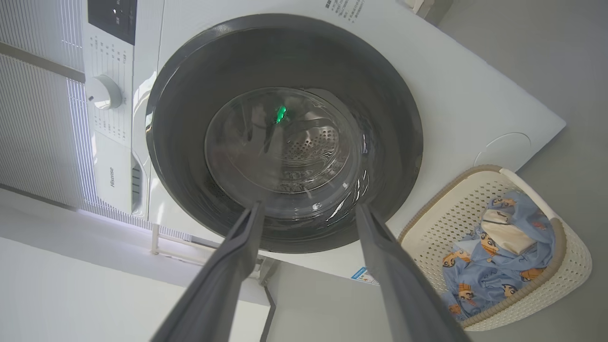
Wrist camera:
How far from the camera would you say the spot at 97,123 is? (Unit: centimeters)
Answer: about 41.2 cm
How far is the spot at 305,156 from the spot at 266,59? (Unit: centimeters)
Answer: about 21.9 cm
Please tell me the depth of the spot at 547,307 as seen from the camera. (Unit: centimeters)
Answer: about 33.0 cm
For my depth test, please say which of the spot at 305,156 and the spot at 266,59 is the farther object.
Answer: the spot at 305,156
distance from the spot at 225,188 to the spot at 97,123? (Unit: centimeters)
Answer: about 25.6 cm
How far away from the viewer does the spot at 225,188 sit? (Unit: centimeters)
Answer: about 48.5 cm
